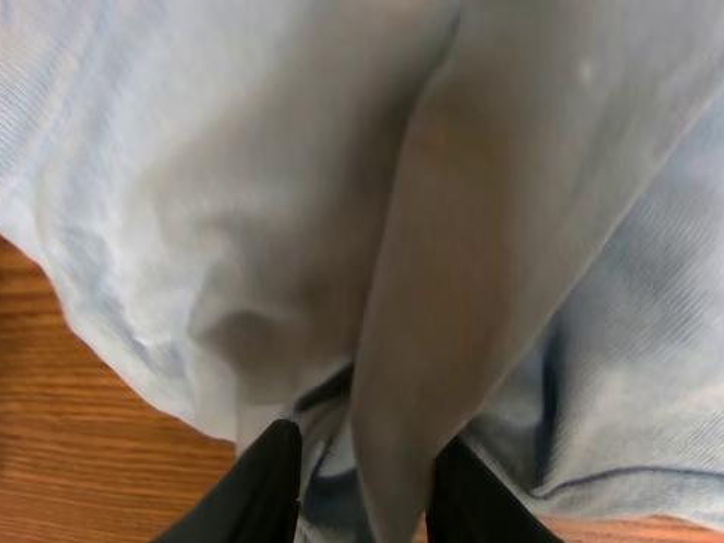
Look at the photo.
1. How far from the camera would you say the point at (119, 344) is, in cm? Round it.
13cm
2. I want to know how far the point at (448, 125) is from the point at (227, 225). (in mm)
55mm
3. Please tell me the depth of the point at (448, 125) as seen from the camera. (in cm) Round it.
9cm
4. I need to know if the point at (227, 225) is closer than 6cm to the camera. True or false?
false
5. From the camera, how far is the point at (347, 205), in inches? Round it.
4in
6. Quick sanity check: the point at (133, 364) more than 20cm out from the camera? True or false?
false
